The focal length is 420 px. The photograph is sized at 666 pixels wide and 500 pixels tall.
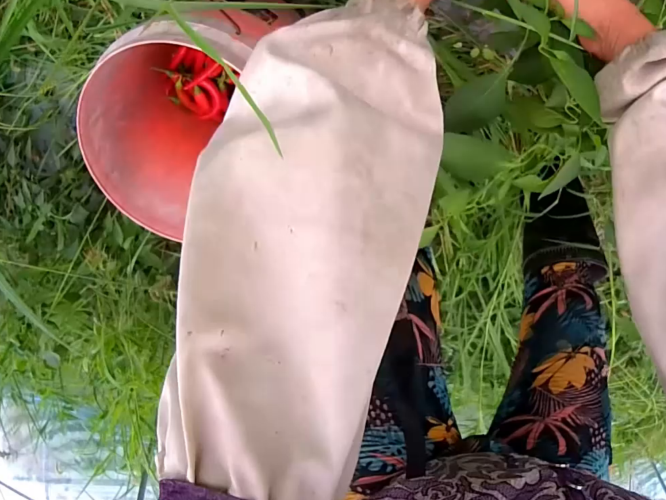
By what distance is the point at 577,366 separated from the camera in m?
0.470

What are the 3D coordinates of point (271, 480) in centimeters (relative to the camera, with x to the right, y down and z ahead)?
(-3.2, 9.7, 15.8)

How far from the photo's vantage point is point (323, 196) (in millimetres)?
188

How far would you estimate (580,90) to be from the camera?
0.699 ft

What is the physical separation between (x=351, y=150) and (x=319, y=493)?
15.9cm

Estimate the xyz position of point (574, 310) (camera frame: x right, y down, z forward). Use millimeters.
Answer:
(333, 91, 508)

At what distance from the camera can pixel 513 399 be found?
512 millimetres

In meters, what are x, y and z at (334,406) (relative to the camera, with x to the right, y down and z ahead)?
(-0.002, 0.066, 0.170)

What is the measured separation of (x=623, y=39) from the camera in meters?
0.212

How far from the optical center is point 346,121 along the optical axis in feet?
0.639

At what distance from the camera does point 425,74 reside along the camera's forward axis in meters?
0.243

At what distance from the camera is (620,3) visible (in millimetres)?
204

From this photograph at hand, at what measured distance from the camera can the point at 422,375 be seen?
0.481 m
